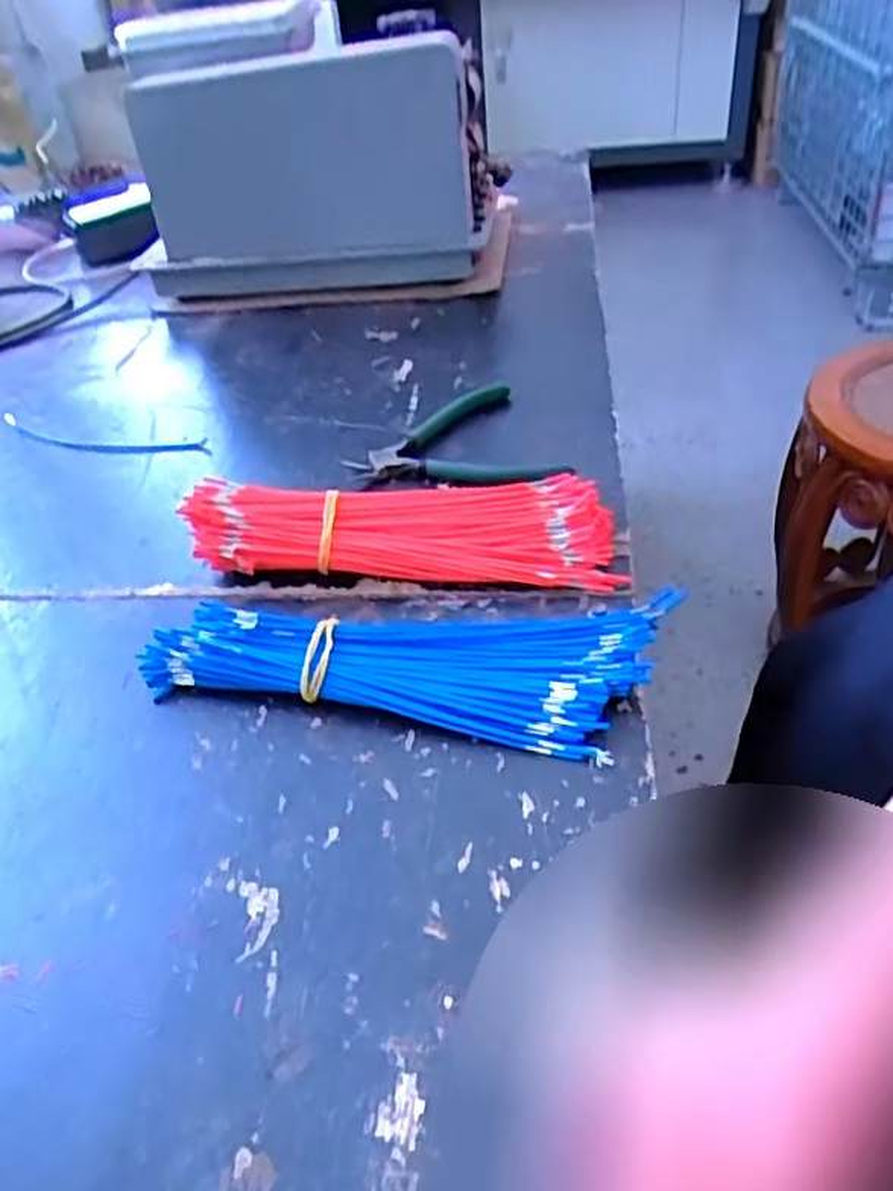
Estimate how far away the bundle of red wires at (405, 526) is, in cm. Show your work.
Edge pixels: (177, 511), (614, 535)
Real size ≈ 26.0 cm
Apparent size = sqrt((614 - 177)^2 + (535 - 511)^2) = 438 px
Focal length ≈ 900 px
Depth = focal length * real size / apparent size = 900 * 26.0 / 438 = 53.4 cm
